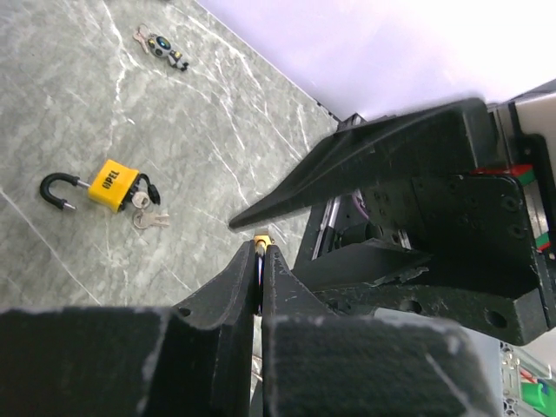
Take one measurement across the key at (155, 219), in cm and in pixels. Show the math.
Physical span: about 3.8 cm
Endpoints: (133, 219), (168, 219)
Span in pixels = 168 - 133 = 35 px
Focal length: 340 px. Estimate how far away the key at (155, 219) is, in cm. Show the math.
Distance = focal length * physical span / span in pixels = 340 * 3.8 / 35 = 36.9 cm
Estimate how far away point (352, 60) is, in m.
0.594
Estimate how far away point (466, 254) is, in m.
0.142
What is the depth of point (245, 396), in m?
0.088
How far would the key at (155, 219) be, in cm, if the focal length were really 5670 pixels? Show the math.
Distance = focal length * physical span / span in pixels = 5670 * 3.8 / 35 = 615.6 cm
